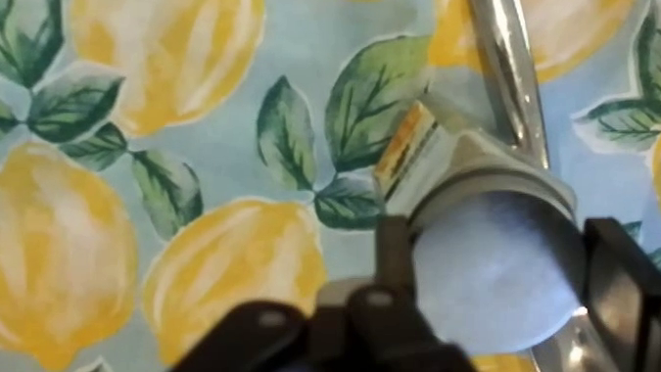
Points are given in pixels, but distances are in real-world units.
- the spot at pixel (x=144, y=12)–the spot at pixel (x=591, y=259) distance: 0.18 m.
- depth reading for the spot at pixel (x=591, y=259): 0.16 m.
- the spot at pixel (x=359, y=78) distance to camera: 0.27 m.
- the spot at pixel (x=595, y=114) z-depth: 0.27 m.
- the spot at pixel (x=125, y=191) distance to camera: 0.28 m.
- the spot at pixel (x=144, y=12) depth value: 0.26 m.
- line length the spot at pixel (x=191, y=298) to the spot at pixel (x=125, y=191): 0.05 m.
